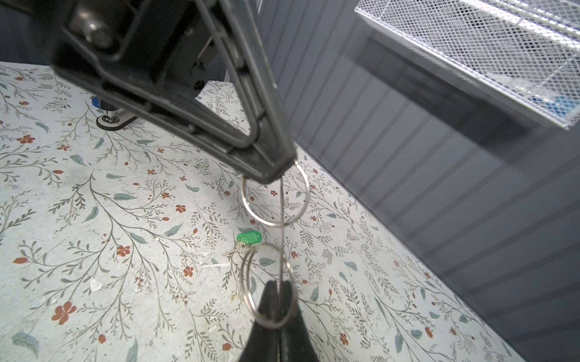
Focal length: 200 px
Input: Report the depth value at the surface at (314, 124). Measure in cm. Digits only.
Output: 68.8
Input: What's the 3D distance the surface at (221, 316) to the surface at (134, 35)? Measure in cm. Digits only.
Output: 29.8
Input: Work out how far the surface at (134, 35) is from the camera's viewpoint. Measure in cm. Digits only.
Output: 6.5
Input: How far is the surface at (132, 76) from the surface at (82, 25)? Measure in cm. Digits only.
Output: 1.6
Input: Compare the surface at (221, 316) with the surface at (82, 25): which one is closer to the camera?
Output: surface at (82, 25)
